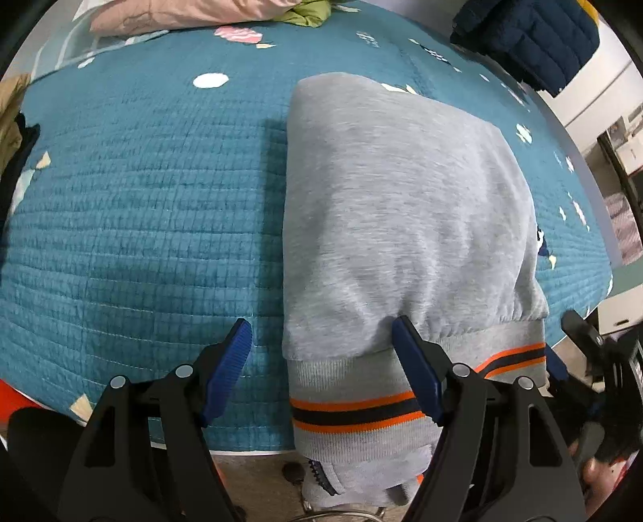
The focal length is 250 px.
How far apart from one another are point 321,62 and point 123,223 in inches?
13.02

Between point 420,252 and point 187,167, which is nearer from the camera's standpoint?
point 420,252

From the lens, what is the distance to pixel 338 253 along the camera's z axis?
0.375 ft

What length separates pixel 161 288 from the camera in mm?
137

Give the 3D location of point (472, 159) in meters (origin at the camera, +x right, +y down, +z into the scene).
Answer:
(0.112, -0.075, 0.148)

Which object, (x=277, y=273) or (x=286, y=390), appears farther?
(x=277, y=273)

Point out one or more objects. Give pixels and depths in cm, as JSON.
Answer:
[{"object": "grey sweatshirt", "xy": [397, 224], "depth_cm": 12.2}, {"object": "teal quilted bedspread", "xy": [133, 209], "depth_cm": 14.7}]

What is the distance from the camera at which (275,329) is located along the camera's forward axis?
5.88 inches

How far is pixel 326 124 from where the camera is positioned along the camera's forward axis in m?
0.134

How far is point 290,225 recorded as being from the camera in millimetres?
133

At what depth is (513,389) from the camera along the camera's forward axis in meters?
0.063

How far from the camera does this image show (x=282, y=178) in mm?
188

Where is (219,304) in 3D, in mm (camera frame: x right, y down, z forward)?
(-64, 28, 145)

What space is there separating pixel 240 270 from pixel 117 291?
0.306 ft

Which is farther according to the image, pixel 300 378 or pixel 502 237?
pixel 502 237

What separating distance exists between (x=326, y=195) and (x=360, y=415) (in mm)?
114

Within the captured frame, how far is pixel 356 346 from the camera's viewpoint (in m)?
0.114

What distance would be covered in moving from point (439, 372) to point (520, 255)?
0.134 metres
